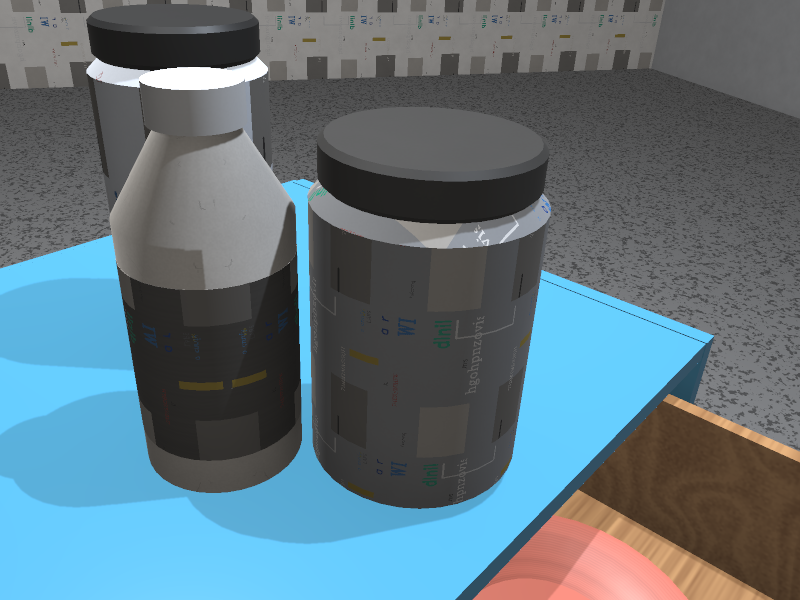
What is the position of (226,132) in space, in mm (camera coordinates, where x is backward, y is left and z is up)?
(-208, 50, 49)

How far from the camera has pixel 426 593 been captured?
22.0cm

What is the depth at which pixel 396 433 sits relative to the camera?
0.227m

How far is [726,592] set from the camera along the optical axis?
1.194ft

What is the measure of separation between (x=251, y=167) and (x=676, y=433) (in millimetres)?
262

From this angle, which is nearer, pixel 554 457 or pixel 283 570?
pixel 283 570

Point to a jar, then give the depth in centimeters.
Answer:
(422, 299), 20.2 centimeters

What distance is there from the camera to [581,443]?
284mm

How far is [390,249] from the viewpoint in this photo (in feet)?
0.645

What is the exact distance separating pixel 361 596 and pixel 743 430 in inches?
8.70

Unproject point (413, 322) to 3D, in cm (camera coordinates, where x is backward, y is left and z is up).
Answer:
(-20.6, -0.4, -0.6)

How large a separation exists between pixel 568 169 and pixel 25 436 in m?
2.349

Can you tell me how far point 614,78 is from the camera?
380.8cm

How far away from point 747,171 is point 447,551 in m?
2.641

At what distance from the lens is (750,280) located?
5.799 ft

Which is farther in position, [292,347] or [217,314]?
[292,347]

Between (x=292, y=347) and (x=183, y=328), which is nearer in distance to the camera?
(x=183, y=328)

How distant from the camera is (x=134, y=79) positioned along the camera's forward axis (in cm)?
25.5
